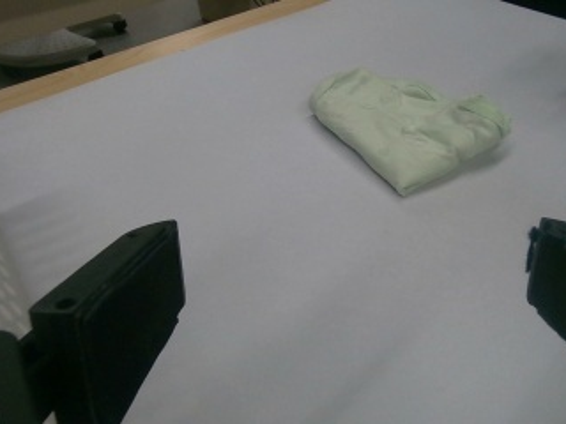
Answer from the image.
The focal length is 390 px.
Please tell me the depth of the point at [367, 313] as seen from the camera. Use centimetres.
21 cm.

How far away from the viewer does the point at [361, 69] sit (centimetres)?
34 cm.

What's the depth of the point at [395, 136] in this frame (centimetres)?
28 cm.

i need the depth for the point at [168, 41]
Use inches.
20 in.

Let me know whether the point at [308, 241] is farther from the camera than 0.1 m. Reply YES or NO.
YES.

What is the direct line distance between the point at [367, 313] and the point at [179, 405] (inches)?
4 in.

